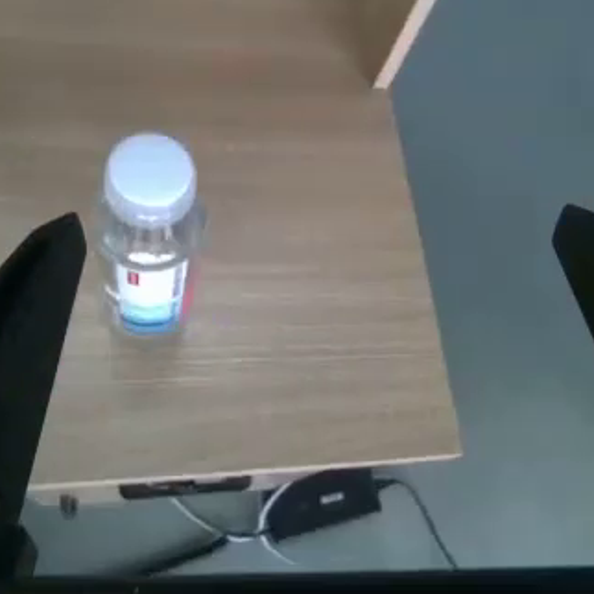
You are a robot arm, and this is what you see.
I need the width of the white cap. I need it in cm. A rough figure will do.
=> 4 centimetres
